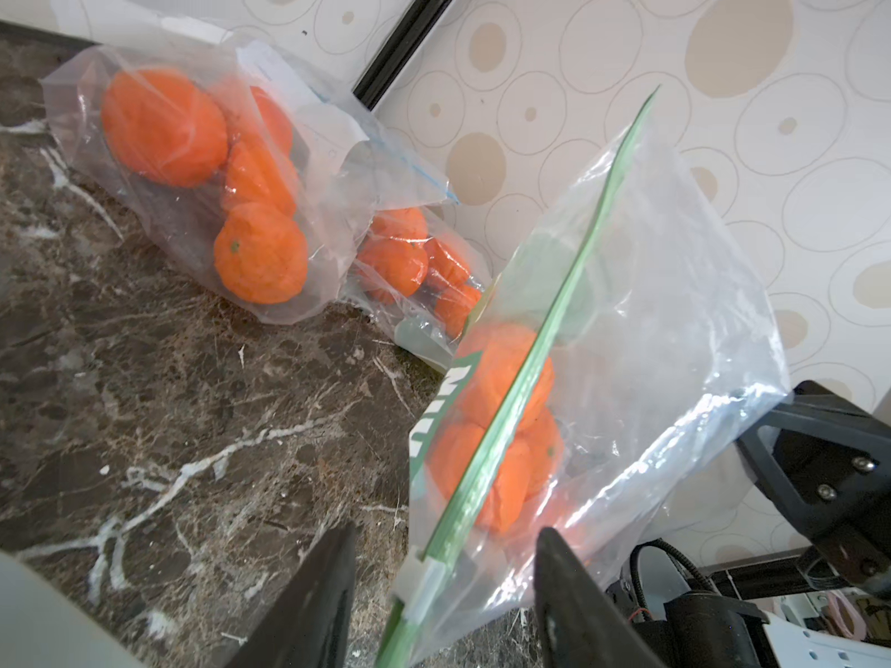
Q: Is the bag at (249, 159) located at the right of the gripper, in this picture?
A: No
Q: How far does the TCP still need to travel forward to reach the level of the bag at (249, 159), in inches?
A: 9.5 in
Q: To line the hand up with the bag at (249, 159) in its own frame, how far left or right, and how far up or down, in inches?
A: Left 5.6 in and up 2.8 in
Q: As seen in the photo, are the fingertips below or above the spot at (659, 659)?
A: Above
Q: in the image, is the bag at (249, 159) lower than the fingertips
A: No
